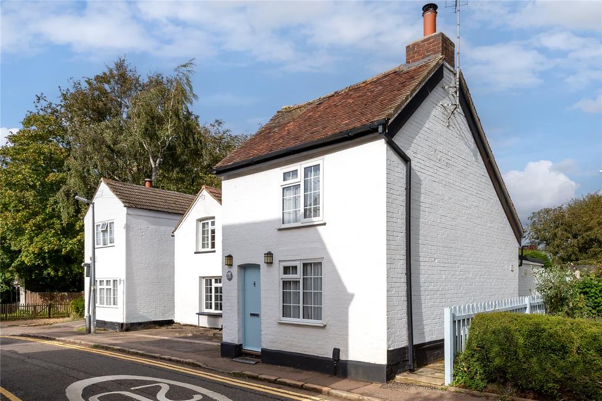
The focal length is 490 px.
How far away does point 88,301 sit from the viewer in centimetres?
2403

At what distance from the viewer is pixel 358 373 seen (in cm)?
1055

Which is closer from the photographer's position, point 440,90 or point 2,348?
point 440,90

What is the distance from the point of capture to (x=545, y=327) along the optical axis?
8.05 m

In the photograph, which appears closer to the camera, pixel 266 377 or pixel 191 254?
pixel 266 377

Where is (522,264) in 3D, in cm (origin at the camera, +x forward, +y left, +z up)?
(1772, -810, -235)

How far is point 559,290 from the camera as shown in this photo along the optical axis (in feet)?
44.1

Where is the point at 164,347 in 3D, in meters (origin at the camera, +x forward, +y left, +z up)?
(16.58, 4.67, -5.01)

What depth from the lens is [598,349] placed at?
744cm

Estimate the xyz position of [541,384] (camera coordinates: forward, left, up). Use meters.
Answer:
(8.00, -3.97, -3.04)

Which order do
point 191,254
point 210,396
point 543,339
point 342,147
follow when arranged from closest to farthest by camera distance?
point 543,339, point 210,396, point 342,147, point 191,254

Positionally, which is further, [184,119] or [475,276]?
[184,119]

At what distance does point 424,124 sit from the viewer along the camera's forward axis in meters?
12.2

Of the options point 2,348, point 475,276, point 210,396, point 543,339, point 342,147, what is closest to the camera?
point 543,339

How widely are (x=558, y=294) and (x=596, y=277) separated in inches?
193

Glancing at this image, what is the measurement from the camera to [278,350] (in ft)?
41.0

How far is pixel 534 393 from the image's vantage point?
8305 mm

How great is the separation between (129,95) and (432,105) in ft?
108

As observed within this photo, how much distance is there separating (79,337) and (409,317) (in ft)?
49.5

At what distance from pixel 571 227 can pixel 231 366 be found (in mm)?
43519

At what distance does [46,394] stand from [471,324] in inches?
338

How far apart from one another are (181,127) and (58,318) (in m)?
14.6

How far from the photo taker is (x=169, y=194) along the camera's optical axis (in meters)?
26.5
